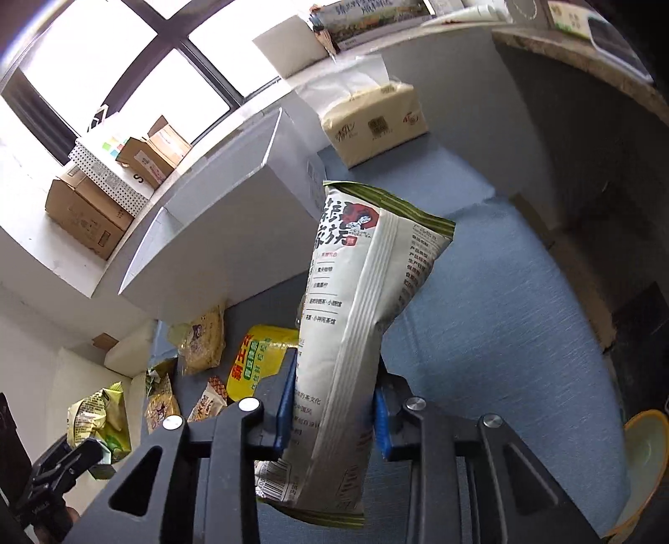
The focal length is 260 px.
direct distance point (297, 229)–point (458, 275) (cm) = 14.2
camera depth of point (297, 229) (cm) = 22.4
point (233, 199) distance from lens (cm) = 19.0
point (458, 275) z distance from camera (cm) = 18.1
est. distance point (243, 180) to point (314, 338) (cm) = 14.6
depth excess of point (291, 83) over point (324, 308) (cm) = 31.7
